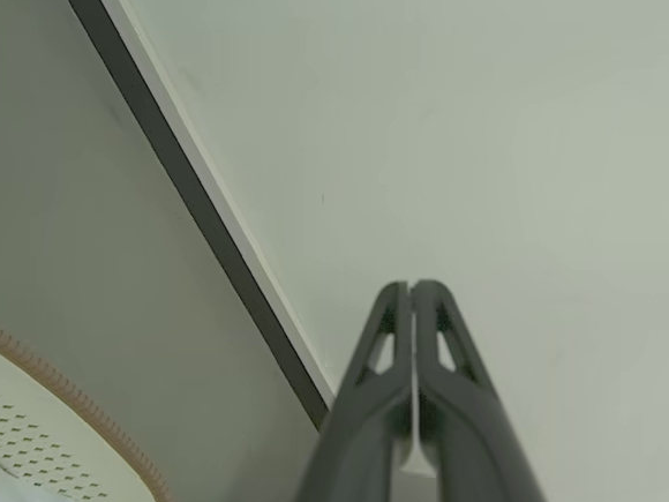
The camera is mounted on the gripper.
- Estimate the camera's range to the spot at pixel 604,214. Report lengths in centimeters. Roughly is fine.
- 68 cm.
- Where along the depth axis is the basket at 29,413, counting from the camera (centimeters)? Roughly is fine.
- 43 cm.
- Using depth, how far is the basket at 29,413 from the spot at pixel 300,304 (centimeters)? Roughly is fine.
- 47 cm.
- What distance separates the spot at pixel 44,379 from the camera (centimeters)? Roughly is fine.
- 41 cm.
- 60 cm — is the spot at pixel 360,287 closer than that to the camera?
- No.
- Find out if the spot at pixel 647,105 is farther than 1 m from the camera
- No.
